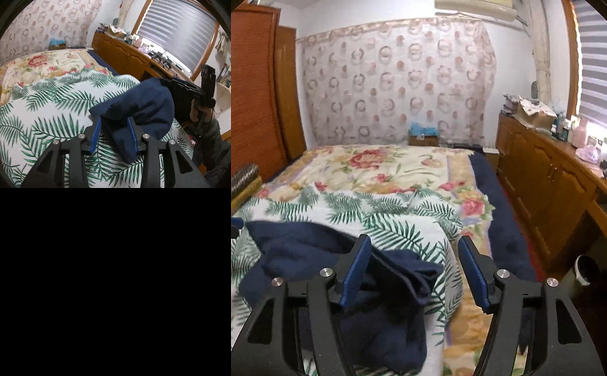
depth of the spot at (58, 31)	107 cm.
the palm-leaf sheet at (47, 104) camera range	17 cm.
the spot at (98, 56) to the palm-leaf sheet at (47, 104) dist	110 cm.
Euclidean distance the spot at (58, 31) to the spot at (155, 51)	177 cm.
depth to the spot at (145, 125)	16 cm.
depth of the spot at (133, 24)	135 cm.
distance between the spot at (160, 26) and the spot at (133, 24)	58 cm.
